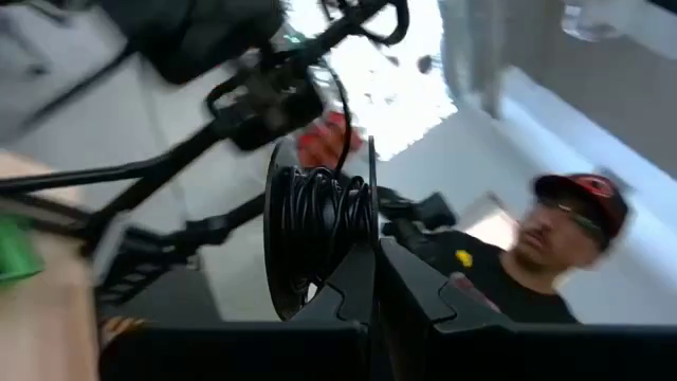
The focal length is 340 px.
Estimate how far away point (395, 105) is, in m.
3.90
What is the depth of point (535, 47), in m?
3.22
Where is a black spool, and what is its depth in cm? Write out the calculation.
Pixel: (321, 213)
Edge pixels: (265, 230), (377, 226)
Span in the image = sqrt((377 - 265)**2 + (230 - 226)**2) = 112 px
Actual span ~ 3.6 cm
Distance from the camera = focal length * actual span / span in the image = 340 * 3.6 / 112 = 10.9 cm
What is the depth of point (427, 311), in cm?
6.1
